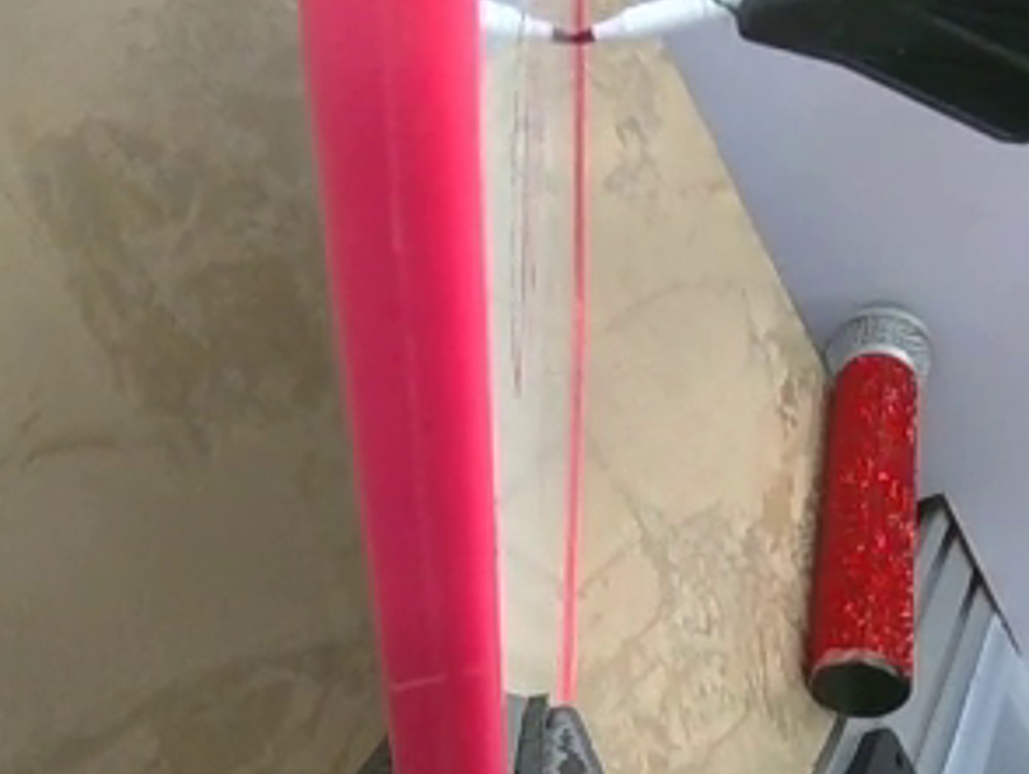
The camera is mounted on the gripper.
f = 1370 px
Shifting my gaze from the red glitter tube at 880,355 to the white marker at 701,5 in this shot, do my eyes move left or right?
left
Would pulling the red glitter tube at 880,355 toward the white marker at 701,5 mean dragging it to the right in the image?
no
